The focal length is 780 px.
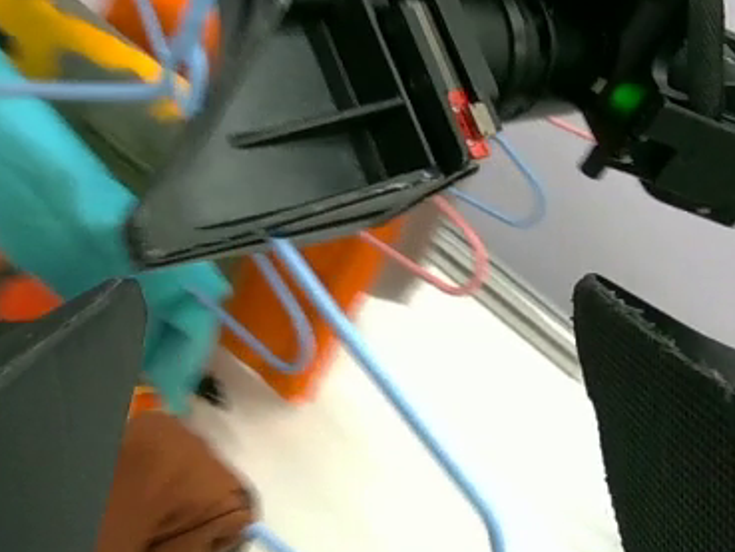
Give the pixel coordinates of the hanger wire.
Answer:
(397, 405)

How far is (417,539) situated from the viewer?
665 mm

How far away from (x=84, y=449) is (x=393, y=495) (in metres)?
0.588

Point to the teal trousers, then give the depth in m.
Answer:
(0,166), 0.412 m

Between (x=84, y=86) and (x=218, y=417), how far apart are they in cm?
31.4

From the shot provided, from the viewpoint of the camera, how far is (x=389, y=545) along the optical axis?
652 mm

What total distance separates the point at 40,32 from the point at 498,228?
61.7 cm

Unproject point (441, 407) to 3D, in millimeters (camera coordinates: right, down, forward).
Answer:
(71, 126, 775)

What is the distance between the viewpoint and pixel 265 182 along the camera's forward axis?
19.5cm

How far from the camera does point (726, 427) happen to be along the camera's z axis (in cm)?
9.0

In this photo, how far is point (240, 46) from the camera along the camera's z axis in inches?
7.81

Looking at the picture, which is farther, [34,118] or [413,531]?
[413,531]

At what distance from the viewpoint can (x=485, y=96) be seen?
210 millimetres

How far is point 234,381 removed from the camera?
2.295ft

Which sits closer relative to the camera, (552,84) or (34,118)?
(552,84)

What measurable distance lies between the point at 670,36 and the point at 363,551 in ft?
1.609

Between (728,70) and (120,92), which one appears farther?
(120,92)

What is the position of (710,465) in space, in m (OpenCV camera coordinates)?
(0.040, 0.022, 0.095)

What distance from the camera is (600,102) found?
0.945 feet
